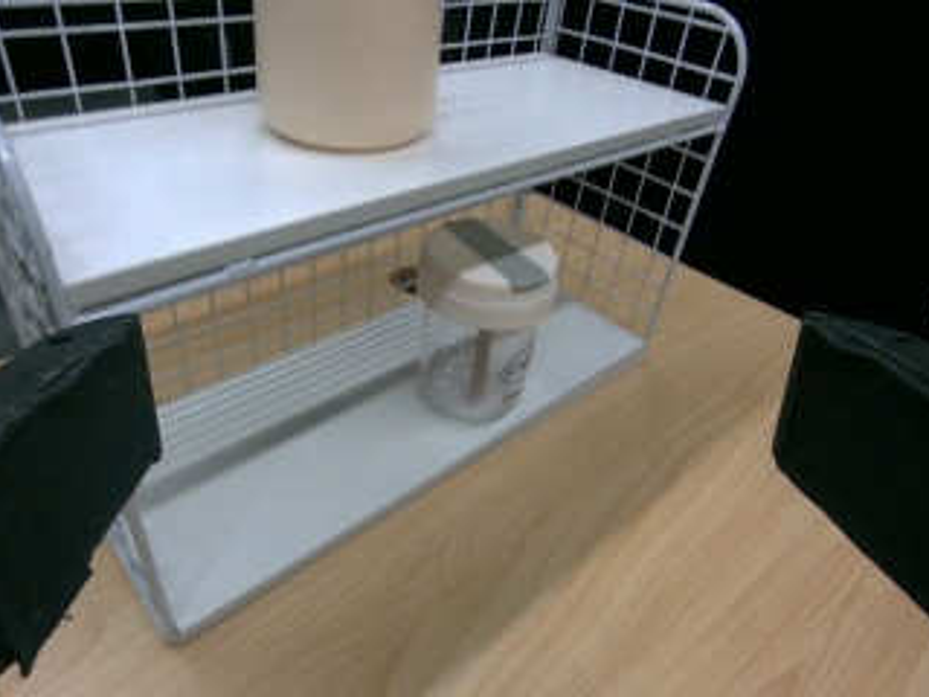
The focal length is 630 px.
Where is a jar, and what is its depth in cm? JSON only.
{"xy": [486, 268], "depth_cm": 34.8}
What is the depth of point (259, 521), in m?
0.342
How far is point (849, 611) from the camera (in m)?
0.344
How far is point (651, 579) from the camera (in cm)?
35.0
